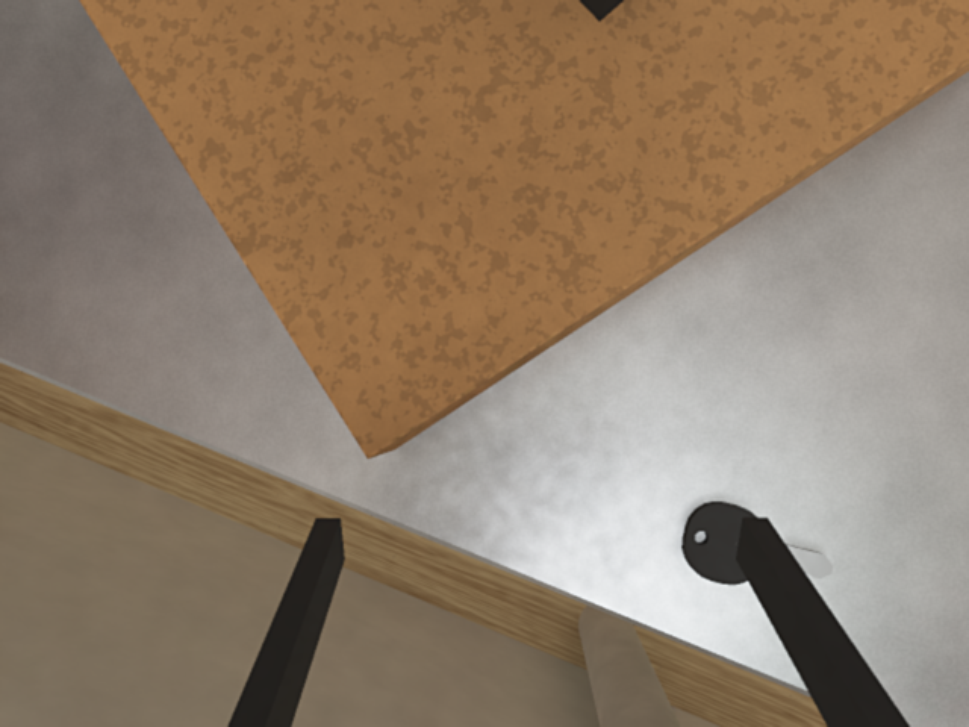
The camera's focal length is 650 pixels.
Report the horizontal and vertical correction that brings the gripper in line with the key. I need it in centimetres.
right 6.2 cm, then down 4.6 cm
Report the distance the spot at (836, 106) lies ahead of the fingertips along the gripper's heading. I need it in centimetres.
approximately 7.7 cm
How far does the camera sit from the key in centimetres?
approximately 20.1 cm
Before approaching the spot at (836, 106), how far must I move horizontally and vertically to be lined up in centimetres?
right 8.2 cm, then up 8.0 cm
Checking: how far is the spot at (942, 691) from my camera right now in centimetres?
approximately 19.8 cm
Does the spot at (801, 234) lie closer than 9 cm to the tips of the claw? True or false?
false
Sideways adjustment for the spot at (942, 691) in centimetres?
right 12.8 cm
